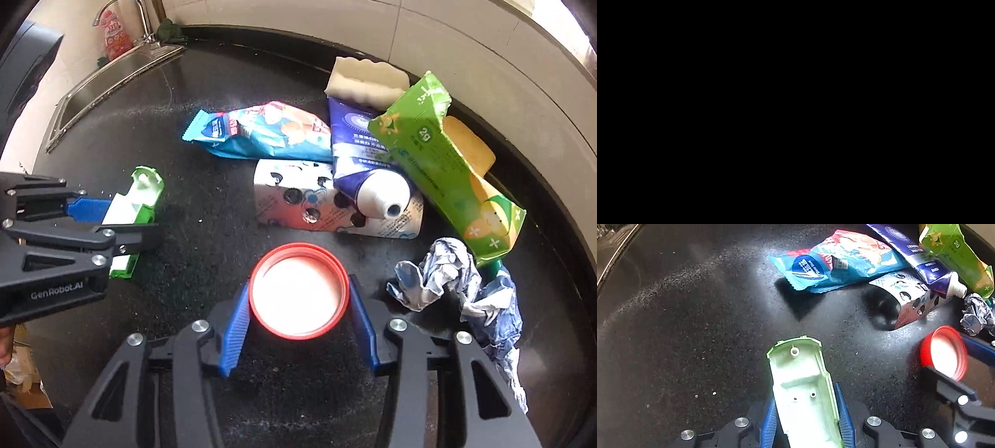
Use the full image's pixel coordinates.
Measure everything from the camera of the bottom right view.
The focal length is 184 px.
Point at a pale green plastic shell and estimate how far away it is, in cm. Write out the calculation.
Pixel: (805, 404)
Edges: (777, 408), (835, 392)
Size in pixels = sqrt((835 - 777)**2 + (408 - 392)**2) = 60 px
Physical size ~ 3.4 cm
Depth = focal length * physical size / size in pixels = 184 * 3.4 / 60 = 10.4 cm
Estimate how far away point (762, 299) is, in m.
0.15
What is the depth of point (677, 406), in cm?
12.2
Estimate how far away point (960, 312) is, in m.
0.16
